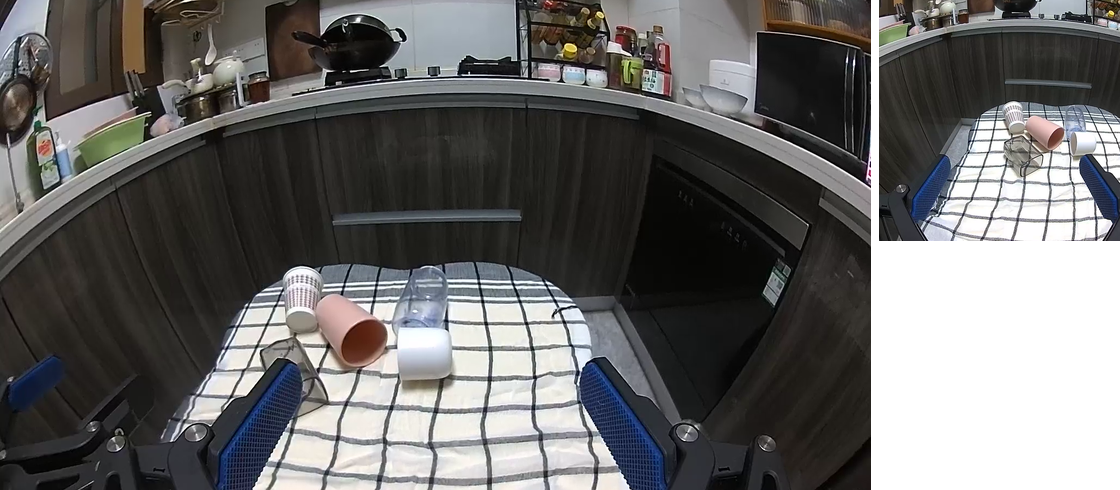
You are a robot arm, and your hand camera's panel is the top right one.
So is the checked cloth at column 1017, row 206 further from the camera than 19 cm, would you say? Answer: yes
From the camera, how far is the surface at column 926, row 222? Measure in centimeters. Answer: 27.5 cm
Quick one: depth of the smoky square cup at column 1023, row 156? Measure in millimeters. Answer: 395 mm
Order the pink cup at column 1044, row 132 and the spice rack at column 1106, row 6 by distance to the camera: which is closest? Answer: the pink cup
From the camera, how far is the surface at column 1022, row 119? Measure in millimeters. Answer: 499 mm
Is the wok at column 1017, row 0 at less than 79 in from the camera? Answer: yes
